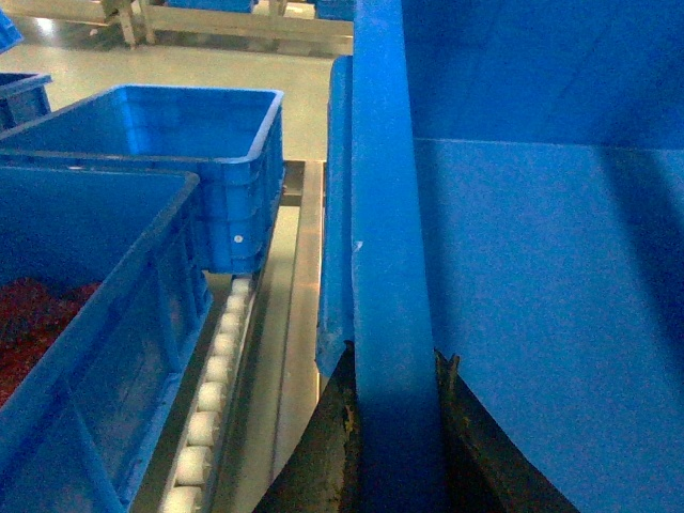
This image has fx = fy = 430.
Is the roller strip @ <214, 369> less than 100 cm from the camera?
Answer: Yes.
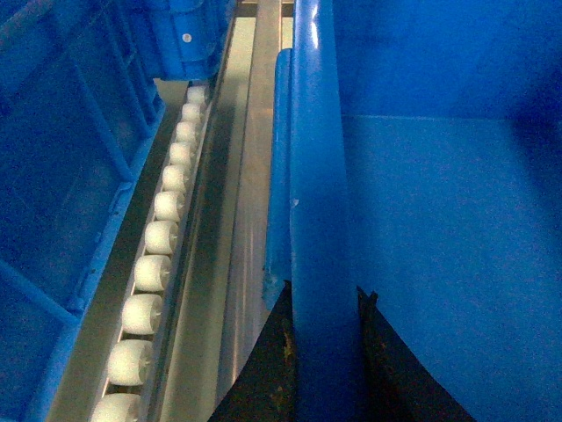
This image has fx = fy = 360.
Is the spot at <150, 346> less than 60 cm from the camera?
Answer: Yes.
